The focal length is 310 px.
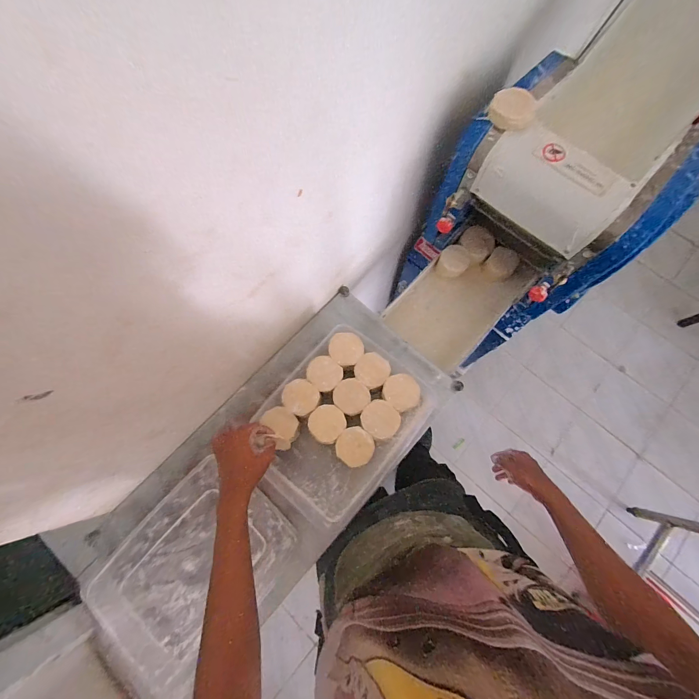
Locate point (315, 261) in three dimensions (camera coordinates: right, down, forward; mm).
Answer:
(-66, -172, 613)

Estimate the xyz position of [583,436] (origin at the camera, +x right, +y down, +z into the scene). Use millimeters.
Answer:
(1082, 403, 1444)

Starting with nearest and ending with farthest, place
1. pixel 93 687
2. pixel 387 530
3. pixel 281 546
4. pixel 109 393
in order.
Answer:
pixel 109 393 < pixel 387 530 < pixel 281 546 < pixel 93 687

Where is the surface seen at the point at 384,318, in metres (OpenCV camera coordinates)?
(0.097, -0.086, 0.858)

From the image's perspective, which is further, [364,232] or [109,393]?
[364,232]

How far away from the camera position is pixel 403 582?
14.25 inches

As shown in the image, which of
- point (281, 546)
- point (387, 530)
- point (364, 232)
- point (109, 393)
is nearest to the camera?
point (109, 393)

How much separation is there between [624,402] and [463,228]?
56.89 inches

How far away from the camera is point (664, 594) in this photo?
1.14 meters

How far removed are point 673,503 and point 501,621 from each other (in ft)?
5.79

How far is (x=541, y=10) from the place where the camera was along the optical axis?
622mm

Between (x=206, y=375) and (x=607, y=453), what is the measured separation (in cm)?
173.2

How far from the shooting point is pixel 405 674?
23.8 centimetres

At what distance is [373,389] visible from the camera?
0.70m

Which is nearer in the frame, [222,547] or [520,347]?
[222,547]

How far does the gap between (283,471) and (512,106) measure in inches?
32.71

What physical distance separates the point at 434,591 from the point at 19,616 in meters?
1.55

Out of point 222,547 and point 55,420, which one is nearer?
point 55,420

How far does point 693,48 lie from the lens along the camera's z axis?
54.4 centimetres

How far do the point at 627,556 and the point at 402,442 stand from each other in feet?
4.78

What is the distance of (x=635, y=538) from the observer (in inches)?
52.48

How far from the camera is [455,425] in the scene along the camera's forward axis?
151.3 cm

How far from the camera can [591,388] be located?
5.025 ft
